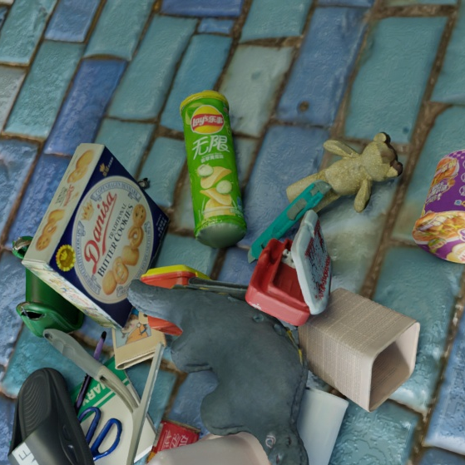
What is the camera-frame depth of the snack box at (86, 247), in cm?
101.0
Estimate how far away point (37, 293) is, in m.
1.054
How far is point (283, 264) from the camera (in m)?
0.833
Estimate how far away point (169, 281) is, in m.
0.963
